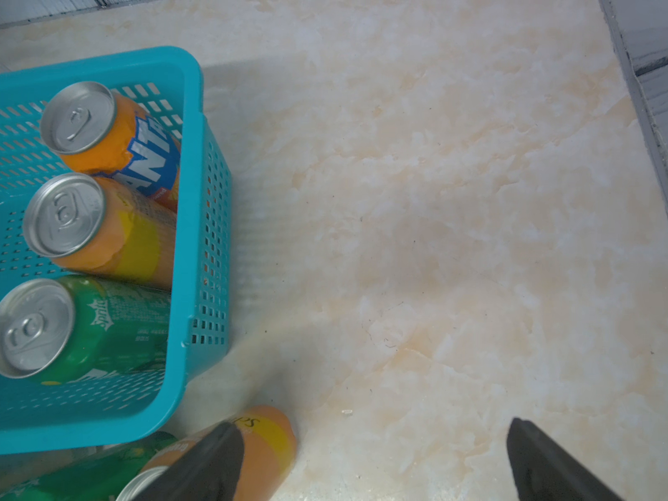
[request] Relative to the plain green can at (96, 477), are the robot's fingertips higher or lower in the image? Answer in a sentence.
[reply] The robot's fingertips are higher in the image.
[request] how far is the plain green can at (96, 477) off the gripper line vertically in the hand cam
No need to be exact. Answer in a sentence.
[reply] The plain green can at (96, 477) is 110 millimeters down.
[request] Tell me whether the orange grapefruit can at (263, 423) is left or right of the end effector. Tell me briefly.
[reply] Easy: left.
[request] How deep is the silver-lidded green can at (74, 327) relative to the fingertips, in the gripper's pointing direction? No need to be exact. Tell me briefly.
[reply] Something like 67 millimeters.
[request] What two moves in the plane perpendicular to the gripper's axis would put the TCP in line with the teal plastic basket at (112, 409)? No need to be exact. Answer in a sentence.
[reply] Aligning the claw with the teal plastic basket at (112, 409) in the tool frame takes 169 millimeters left and 69 millimeters down.
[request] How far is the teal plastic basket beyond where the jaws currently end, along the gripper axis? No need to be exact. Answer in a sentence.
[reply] The teal plastic basket is 57 millimeters ahead.
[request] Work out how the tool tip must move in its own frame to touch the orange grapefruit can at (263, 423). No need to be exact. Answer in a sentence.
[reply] In the end effector's frame, the offset from the fingertips to the orange grapefruit can at (263, 423) is 89 millimeters left, 112 millimeters down and 81 millimeters forward.
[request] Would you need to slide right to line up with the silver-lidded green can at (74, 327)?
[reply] No
